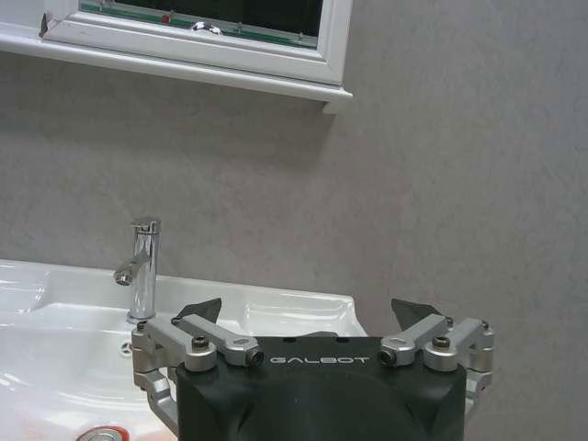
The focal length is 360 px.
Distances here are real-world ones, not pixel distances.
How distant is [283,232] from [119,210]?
1.044ft

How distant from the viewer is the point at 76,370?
57.6 cm

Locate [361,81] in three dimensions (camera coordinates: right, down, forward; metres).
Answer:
(0.143, -0.278, 0.698)

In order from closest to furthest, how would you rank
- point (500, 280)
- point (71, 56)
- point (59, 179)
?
point (71, 56) < point (59, 179) < point (500, 280)

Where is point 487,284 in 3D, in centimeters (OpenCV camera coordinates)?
(42.6, 13.1, 75.9)

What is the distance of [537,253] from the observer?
76.1cm

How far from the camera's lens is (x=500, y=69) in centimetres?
71.7

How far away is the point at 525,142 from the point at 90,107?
866 mm

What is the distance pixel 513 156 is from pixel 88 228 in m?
0.865

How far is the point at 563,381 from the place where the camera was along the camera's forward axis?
79.2cm

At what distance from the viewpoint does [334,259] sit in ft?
2.397

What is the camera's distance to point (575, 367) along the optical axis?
790 millimetres

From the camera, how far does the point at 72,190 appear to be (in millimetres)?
677

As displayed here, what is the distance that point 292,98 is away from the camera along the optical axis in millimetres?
691

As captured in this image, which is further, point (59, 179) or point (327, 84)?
point (59, 179)

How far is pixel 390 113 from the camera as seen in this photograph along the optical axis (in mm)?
709

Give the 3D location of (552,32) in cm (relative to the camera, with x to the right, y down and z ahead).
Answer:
(53.6, -38.6, 71.8)

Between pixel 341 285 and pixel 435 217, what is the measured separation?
241 millimetres

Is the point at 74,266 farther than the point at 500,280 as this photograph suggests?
No

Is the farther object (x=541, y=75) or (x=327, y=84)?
(x=541, y=75)

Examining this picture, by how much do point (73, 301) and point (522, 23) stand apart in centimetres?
102.8

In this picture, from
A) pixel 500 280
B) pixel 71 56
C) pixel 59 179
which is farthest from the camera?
pixel 500 280

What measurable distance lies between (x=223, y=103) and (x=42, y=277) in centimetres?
46.7
